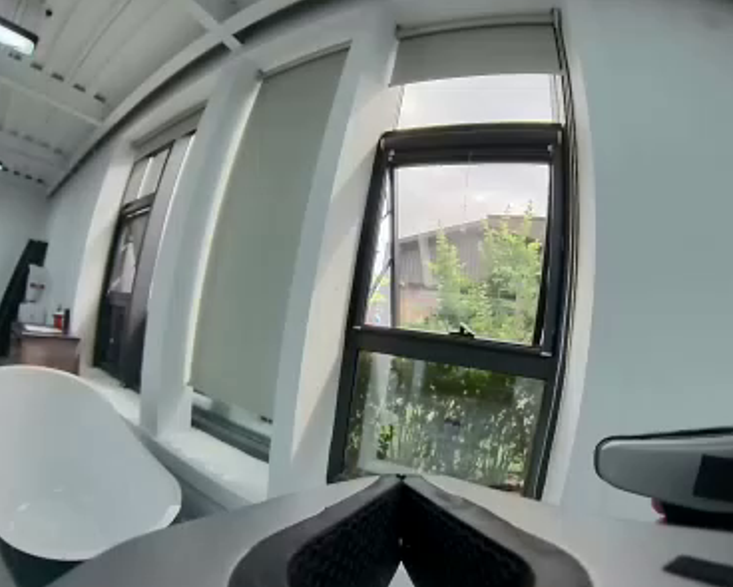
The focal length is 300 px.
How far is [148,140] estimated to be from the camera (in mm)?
2664

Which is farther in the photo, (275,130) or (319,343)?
(275,130)

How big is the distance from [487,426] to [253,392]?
104.4 centimetres

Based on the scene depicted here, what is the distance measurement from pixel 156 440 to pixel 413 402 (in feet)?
4.459

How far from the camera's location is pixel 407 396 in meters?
1.245

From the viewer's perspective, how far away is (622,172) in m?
0.652

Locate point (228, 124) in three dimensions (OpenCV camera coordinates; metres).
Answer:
(-0.857, -1.047, 1.708)

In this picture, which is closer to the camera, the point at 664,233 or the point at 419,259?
the point at 664,233

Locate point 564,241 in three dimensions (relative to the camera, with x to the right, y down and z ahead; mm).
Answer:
(717, -207, 970)

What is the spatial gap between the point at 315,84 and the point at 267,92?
40.8 cm

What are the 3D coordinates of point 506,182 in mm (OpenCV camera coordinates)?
(587, -491, 1185)

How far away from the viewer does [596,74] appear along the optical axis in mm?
725

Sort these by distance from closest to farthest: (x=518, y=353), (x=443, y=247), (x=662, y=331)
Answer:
(x=662, y=331) → (x=518, y=353) → (x=443, y=247)

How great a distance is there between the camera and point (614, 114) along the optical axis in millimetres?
683

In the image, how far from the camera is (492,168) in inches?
48.01

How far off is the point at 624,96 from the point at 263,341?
1654mm

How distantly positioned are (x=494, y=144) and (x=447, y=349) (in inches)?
35.04

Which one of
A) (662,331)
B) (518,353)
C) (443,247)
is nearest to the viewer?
(662,331)

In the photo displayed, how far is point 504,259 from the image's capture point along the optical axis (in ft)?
3.795

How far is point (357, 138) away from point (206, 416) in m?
1.696

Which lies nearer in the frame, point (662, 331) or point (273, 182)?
point (662, 331)

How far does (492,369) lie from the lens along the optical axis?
98.2 centimetres

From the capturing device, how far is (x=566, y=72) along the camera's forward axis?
3.308ft
